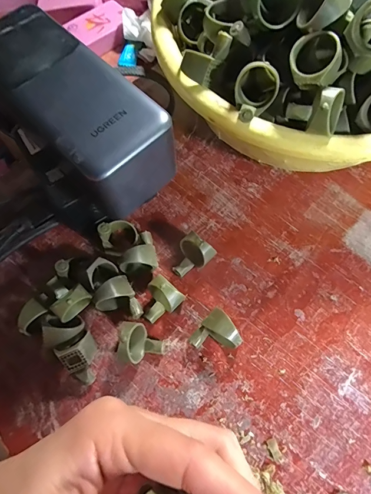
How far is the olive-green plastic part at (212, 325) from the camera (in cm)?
21.2
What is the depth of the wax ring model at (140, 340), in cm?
20.8
